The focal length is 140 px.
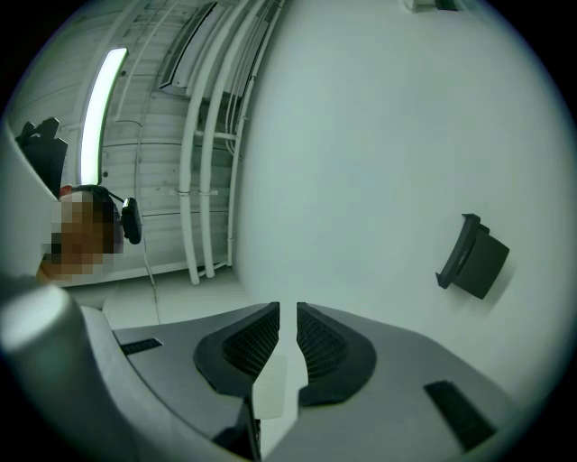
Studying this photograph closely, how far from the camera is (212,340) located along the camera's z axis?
4.6cm
